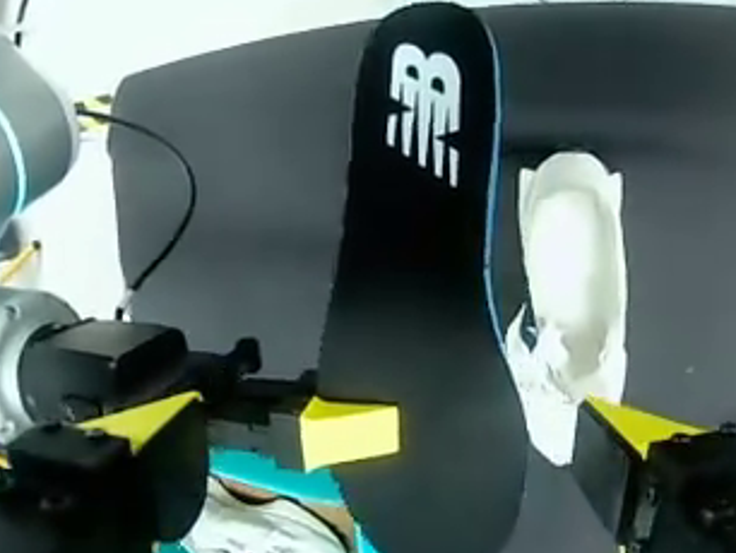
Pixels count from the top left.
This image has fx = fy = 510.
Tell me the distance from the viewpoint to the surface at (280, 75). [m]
0.498 m
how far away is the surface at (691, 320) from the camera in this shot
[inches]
16.1 in
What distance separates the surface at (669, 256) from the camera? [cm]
40.6 cm
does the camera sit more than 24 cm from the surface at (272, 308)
yes
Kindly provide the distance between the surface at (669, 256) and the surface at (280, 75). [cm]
42.9 cm
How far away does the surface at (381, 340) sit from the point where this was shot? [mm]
199 mm
